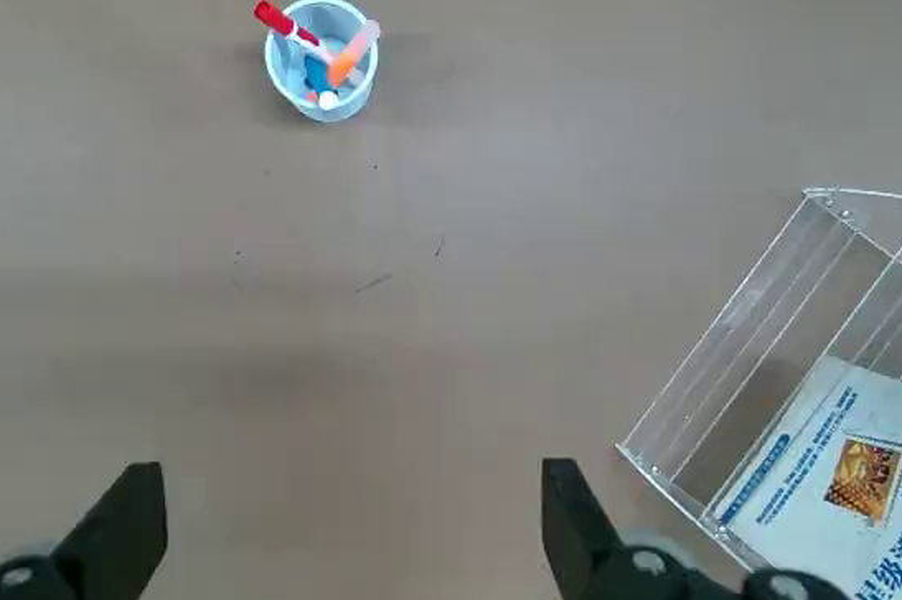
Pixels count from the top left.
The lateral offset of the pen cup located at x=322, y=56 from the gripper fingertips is 5.4 centimeters to the left.
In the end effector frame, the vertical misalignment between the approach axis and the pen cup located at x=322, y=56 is 16.3 centimeters up.
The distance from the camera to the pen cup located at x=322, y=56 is 53.4 centimeters.
